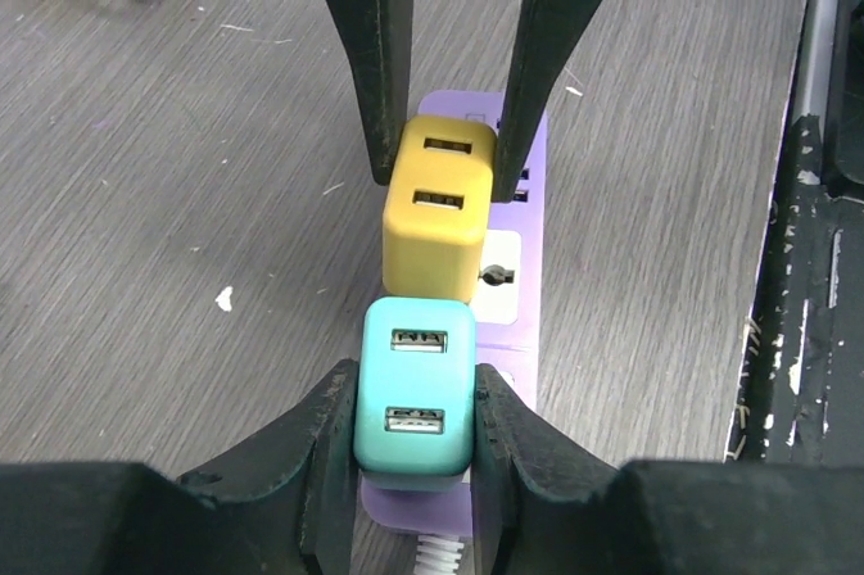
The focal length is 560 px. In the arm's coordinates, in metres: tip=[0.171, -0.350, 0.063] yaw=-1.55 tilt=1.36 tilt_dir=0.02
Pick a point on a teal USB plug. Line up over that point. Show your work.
Teal USB plug: pixel (415, 388)
Where the gripper would land: (411, 378)
Error right in the picture: about 0.002 m
Error up in the picture: about -0.013 m
Picture right, in the arm's axes = (cos(yaw), sin(yaw)) = (cos(-1.55), sin(-1.55)) = (0.021, -1.000)
Picture up, in the arm's axes = (-sin(yaw), cos(yaw)) = (1.000, 0.021)
Move = error right * picture right + error up * picture up = 0.002 * (0.021, -1.000) + (-0.013) * (1.000, 0.021) = (-0.013, -0.002) m
Target = tip + move = (0.171, -0.350) + (-0.013, -0.002) = (0.158, -0.352) m
Length of the move = sqrt((-0.013)^2 + (-0.002)^2) = 0.013 m
Lined up before moving (within 0.02 m)? 0.013 < 0.02, so yes
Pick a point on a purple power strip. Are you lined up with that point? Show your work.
Purple power strip: pixel (411, 512)
Where the gripper would land: (411, 378)
Error right in the picture: about 0.000 m
Error up in the picture: about -0.033 m
Picture right, in the arm's axes = (cos(yaw), sin(yaw)) = (cos(-1.55), sin(-1.55)) = (0.021, -1.000)
Picture up, in the arm's axes = (-sin(yaw), cos(yaw)) = (1.000, 0.021)
Move = error right * picture right + error up * picture up = 0.000 * (0.021, -1.000) + (-0.033) * (1.000, 0.021) = (-0.033, -0.001) m
Target = tip + move = (0.171, -0.350) + (-0.033, -0.001) = (0.138, -0.351) m
Length of the move = sqrt((-0.033)^2 + (-0.001)^2) = 0.033 m
Lined up (within 0.02 m)? 0.033 >= 0.02, so no
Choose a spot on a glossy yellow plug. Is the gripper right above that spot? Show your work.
Glossy yellow plug: pixel (442, 179)
Where the gripper would land: (411, 378)
Error right in the picture: about 0.008 m
Error up in the picture: about 0.040 m
Picture right, in the arm's axes = (cos(yaw), sin(yaw)) = (cos(-1.55), sin(-1.55)) = (0.021, -1.000)
Picture up, in the arm's axes = (-sin(yaw), cos(yaw)) = (1.000, 0.021)
Move = error right * picture right + error up * picture up = 0.008 * (0.021, -1.000) + 0.040 * (1.000, 0.021) = (0.040, -0.007) m
Target = tip + move = (0.171, -0.350) + (0.040, -0.007) = (0.211, -0.357) m
Length of the move = sqrt(0.040^2 + (-0.007)^2) = 0.041 m
Lined up (within 0.02 m)? 0.041 >= 0.02, so no
